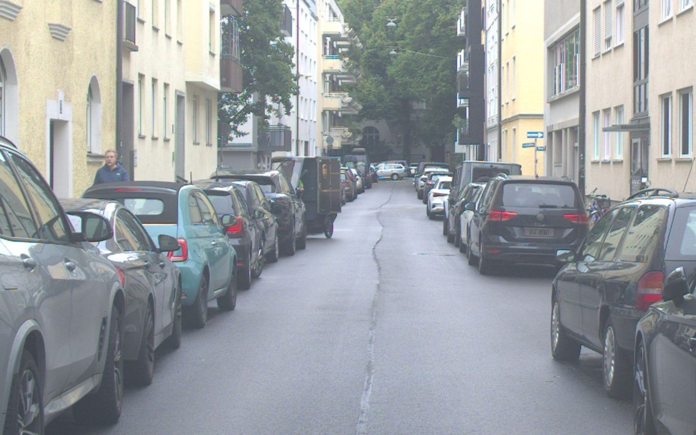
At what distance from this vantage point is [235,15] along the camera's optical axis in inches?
2239

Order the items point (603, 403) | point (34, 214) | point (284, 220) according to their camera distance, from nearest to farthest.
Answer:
point (34, 214)
point (603, 403)
point (284, 220)

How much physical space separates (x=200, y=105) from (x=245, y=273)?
32.0 m

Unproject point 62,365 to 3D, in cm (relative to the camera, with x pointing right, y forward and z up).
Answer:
(-138, 838, -71)

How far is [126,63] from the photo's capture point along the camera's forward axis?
123ft

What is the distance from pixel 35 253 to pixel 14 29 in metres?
19.1

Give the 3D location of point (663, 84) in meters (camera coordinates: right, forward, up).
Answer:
(6.67, 36.08, 2.80)

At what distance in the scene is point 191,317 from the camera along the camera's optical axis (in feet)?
50.3

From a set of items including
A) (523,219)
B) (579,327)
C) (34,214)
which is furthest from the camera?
(523,219)

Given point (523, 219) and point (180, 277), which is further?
point (523, 219)

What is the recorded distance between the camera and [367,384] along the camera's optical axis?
509 inches

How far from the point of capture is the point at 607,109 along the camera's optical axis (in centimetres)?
4683

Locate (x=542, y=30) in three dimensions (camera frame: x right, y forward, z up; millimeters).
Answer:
(8584, 75691, 8234)

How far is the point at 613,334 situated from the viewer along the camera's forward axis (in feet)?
40.3

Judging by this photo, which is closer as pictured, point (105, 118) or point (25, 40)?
point (25, 40)

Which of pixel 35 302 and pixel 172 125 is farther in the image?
pixel 172 125

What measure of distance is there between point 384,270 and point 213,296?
10.9 m

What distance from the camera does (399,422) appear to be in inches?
426

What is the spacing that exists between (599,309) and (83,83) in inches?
822

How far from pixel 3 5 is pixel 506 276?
8865 millimetres

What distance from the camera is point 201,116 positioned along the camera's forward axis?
2023 inches

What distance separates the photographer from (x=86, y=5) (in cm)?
3196

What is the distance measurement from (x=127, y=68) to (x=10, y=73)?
11024 mm
